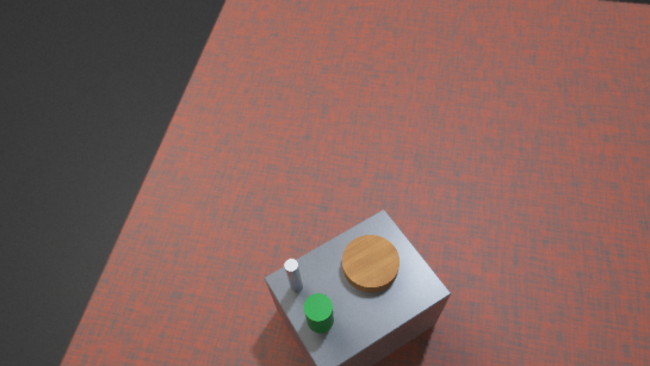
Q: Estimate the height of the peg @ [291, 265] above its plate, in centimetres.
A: roughly 3.2 cm
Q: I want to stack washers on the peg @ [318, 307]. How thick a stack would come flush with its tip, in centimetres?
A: roughly 2.2 cm
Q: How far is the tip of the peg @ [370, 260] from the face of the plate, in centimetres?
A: roughly 0.8 cm
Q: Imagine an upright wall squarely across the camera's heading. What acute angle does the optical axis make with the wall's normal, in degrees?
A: roughly 57°
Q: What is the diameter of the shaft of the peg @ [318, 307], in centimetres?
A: roughly 1.5 cm
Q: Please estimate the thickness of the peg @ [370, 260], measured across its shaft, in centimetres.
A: roughly 3.3 cm
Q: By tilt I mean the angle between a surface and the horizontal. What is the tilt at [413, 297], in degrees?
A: roughly 0°
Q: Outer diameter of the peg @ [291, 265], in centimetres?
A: roughly 0.7 cm
